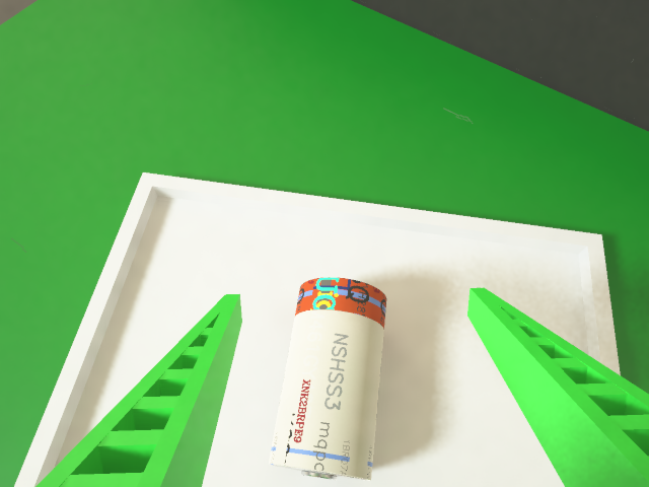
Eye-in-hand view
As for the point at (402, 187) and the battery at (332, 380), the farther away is the point at (402, 187).
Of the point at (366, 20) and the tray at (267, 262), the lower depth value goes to the tray at (267, 262).
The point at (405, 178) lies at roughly 22.4 centimeters from the camera.
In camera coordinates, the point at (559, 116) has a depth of 24.2 centimeters.
